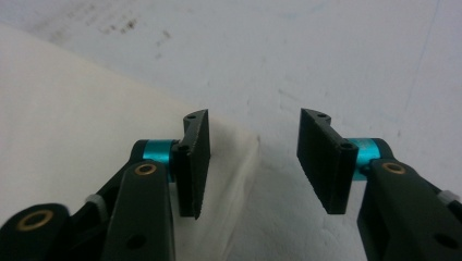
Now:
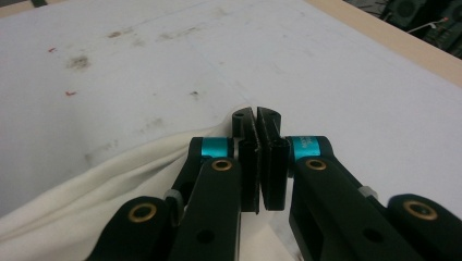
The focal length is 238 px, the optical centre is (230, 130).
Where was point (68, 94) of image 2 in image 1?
out of view
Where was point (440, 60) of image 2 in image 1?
out of view
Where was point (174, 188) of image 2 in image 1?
on the gripper
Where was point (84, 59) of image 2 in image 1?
out of view
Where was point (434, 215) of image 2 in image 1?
on the gripper
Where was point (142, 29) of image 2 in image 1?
out of view
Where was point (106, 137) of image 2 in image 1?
out of view
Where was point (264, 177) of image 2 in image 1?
on the gripper
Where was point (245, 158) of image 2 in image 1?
on the gripper
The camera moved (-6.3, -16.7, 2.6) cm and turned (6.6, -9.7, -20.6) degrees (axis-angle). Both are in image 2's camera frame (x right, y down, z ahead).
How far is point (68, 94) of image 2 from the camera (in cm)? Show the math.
Match in image 1: out of view, so can't triangulate
Depth ≈ 26.2 cm
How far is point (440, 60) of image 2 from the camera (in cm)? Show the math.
Match in image 1: out of view, so can't triangulate
Depth ≈ 29.1 cm
